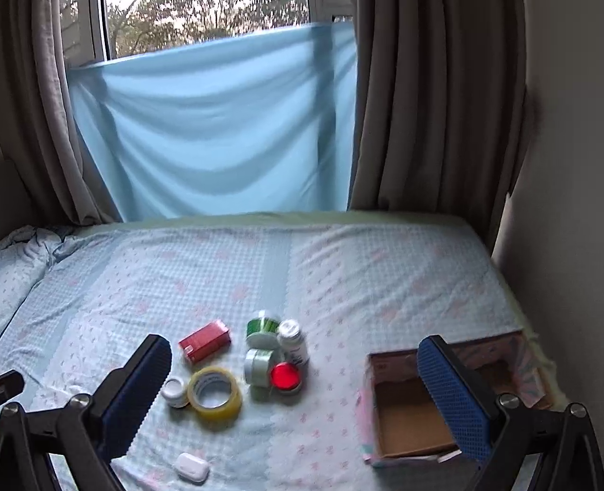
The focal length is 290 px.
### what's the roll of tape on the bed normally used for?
sticking or sealing things

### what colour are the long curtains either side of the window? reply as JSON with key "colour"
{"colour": "grey-brown"}

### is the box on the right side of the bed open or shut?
open

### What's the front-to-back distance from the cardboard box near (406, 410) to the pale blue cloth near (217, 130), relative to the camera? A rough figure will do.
60 centimeters

